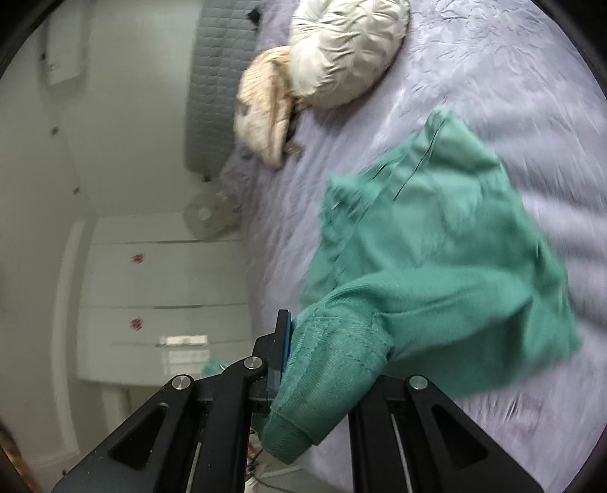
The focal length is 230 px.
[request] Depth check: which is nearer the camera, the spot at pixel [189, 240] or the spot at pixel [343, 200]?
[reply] spot at pixel [343, 200]
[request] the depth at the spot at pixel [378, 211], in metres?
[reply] 0.303
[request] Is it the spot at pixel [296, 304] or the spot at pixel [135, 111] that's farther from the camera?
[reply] spot at pixel [135, 111]
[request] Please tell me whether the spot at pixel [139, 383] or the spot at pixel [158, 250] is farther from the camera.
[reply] spot at pixel [158, 250]
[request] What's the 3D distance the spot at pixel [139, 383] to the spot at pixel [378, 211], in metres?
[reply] 2.397
